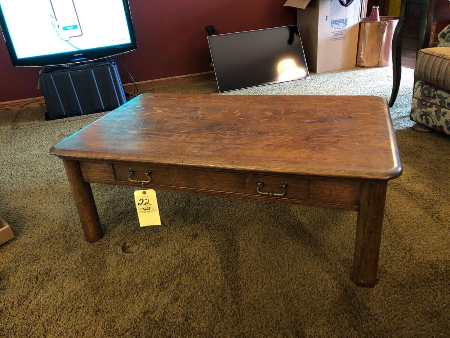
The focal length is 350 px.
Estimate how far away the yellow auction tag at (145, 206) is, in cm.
113.4
